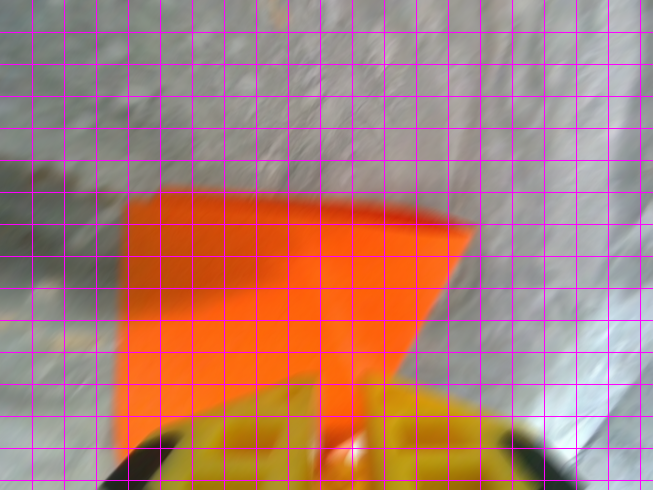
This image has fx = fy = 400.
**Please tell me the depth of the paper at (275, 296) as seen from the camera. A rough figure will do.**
It's about 113 millimeters away.

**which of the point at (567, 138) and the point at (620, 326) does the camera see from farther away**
The point at (620, 326) is more distant.

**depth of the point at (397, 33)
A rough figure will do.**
Looks like 95 millimeters.

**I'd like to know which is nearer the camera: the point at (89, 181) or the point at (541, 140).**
The point at (89, 181) is nearer the lens.

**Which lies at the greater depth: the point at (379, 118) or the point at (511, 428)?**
The more distant is the point at (379, 118).

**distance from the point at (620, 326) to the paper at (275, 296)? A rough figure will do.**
Approximately 370 millimeters.

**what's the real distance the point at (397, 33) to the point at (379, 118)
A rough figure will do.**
I get 20 millimeters.

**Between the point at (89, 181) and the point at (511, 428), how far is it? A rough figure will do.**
Around 87 millimeters.

